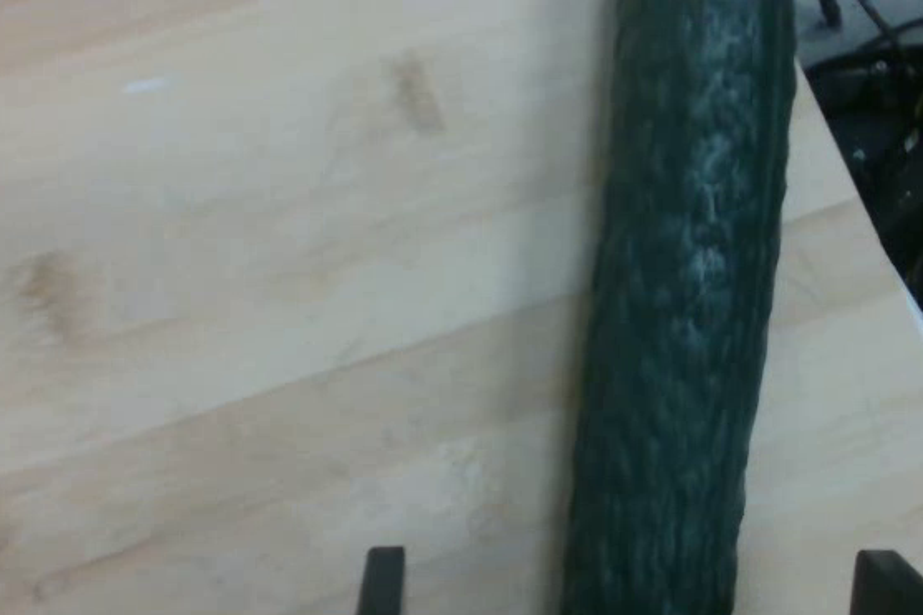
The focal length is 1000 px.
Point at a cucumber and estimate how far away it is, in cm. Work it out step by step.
Position in the image: (705, 67)
Edge pixels: (585, 354), (761, 372)
Span in pixels = √((761 - 585)² + (372 - 354)²) = 177 px
Physical span ≈ 3.6 cm
Distance = focal length · physical span / span in pixels = 1000 · 3.6 / 177 = 20.3 cm
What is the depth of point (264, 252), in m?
0.24
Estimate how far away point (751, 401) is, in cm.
20.3
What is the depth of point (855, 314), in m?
0.24
